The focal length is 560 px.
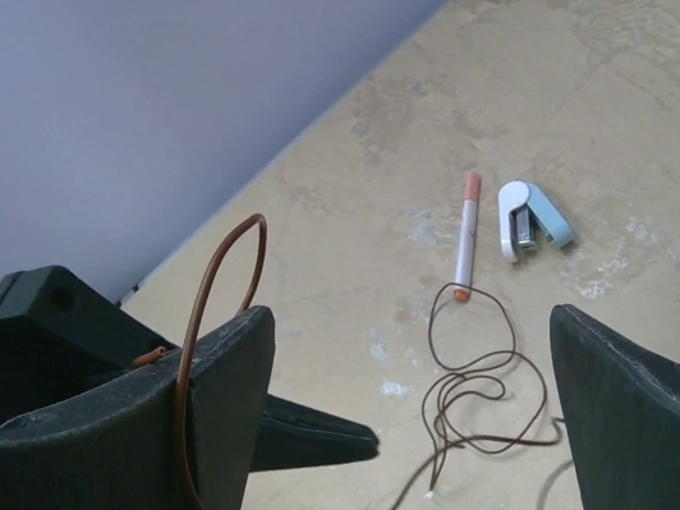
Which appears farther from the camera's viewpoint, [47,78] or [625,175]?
[47,78]

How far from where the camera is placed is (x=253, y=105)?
0.667m

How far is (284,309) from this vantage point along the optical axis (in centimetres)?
55.3

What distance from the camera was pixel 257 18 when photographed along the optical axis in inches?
23.99

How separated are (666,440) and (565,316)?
0.186ft

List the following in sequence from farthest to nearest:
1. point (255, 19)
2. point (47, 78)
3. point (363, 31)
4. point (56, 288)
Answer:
1. point (363, 31)
2. point (255, 19)
3. point (47, 78)
4. point (56, 288)

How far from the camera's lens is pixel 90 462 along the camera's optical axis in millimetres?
70

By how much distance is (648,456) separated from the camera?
0.081m

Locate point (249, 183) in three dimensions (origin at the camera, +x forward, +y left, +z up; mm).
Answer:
(675, 103, 84)

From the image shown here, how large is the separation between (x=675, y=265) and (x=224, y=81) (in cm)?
49.2

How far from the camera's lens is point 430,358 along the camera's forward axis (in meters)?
0.445

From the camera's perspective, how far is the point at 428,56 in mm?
614

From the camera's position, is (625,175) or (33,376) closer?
(33,376)

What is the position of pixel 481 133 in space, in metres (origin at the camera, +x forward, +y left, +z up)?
(0.522, -0.136, 0.117)

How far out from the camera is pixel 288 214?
614 mm

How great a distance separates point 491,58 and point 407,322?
0.295 meters

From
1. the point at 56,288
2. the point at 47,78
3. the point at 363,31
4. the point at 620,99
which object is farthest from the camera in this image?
the point at 363,31

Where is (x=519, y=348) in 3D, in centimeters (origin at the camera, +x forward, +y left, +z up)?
(40.7, -13.7, -7.1)

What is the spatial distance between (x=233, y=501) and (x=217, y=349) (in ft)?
0.113

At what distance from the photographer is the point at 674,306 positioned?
360mm

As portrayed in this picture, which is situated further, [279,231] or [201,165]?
[201,165]

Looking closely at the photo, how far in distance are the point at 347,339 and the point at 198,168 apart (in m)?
0.309

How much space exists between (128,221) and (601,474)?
25.92 inches
